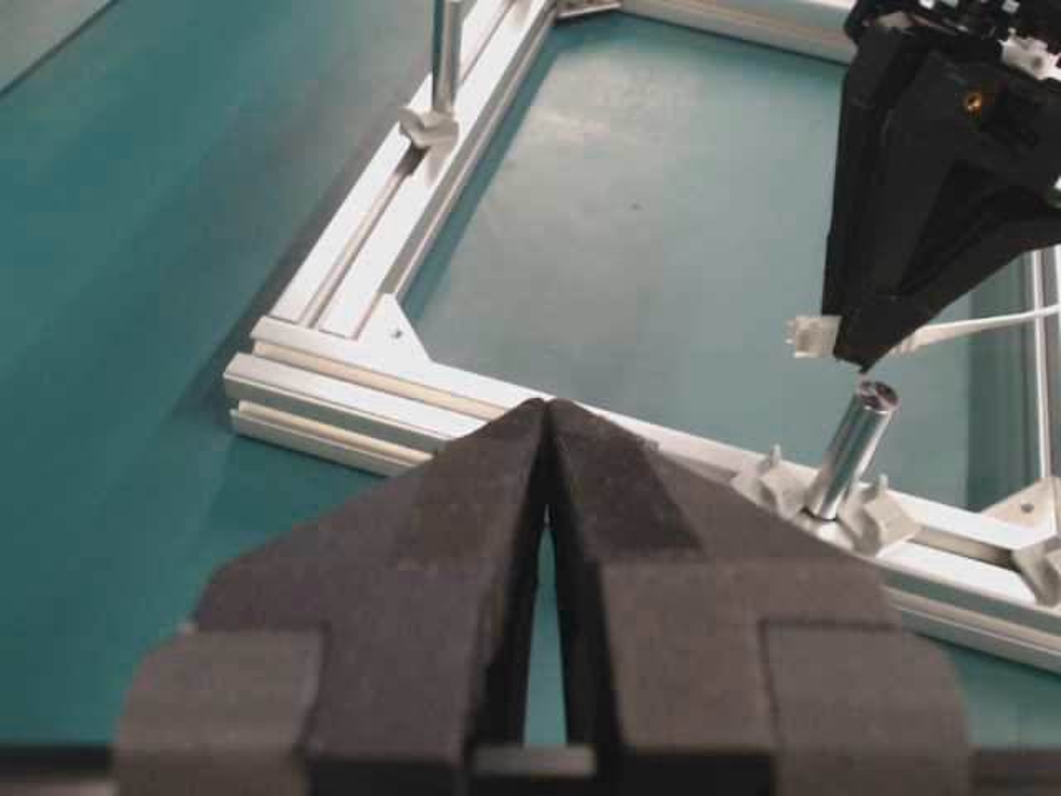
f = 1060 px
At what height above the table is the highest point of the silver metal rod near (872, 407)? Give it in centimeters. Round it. 7
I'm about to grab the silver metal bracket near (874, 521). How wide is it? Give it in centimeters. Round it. 2
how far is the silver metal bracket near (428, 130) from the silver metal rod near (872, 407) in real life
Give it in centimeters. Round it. 22
